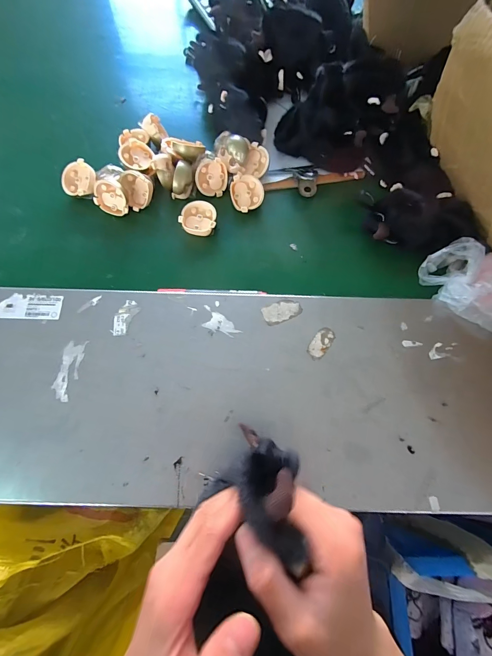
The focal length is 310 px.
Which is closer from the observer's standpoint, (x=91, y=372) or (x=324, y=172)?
(x=91, y=372)

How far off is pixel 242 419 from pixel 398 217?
1.071ft

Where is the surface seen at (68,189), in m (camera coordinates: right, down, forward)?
(-0.258, -0.201, 0.447)

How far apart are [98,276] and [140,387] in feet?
0.56

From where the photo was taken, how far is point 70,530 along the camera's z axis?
0.49m

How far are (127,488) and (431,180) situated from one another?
565 millimetres

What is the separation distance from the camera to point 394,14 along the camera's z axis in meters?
0.44

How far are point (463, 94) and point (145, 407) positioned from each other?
497 millimetres

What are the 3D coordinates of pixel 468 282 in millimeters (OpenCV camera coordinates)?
(273, -56, 377)

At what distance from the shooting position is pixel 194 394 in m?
0.35

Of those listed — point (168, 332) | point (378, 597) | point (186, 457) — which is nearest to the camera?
point (186, 457)

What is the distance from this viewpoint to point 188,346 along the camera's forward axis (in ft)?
1.20

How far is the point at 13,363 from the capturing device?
1.181 feet

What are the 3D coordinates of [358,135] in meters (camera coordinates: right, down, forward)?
(0.159, -0.273, 0.436)

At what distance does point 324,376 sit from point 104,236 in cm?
35.5

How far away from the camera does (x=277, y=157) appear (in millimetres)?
484

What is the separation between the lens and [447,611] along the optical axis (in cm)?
53.3

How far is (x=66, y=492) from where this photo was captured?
1.037 ft

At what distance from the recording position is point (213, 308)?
1.262 feet

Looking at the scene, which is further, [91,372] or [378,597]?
[378,597]

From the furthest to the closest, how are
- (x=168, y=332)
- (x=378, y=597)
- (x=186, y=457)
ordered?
(x=378, y=597) > (x=168, y=332) > (x=186, y=457)

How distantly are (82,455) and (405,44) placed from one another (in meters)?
0.71

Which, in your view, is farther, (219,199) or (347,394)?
(219,199)
